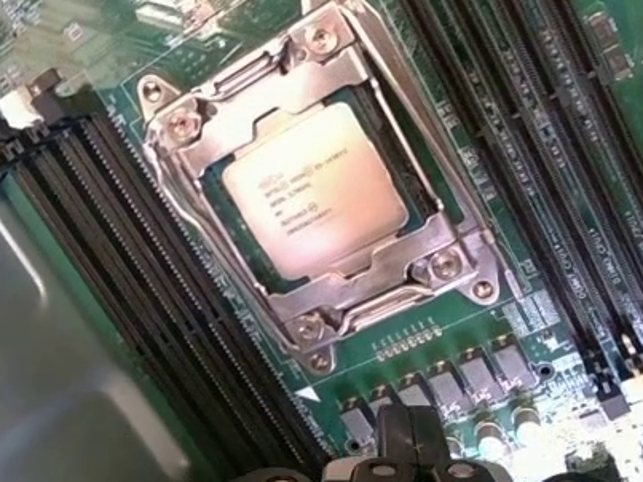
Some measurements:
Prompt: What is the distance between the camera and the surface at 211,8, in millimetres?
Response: 173 millimetres

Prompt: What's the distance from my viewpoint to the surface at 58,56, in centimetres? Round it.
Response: 19 centimetres

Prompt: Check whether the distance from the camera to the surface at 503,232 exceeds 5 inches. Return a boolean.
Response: true

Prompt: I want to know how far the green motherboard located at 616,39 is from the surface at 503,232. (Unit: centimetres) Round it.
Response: 6 centimetres

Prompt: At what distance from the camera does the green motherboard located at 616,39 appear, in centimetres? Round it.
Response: 15 centimetres

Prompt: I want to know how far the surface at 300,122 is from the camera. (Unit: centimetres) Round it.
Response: 17 centimetres

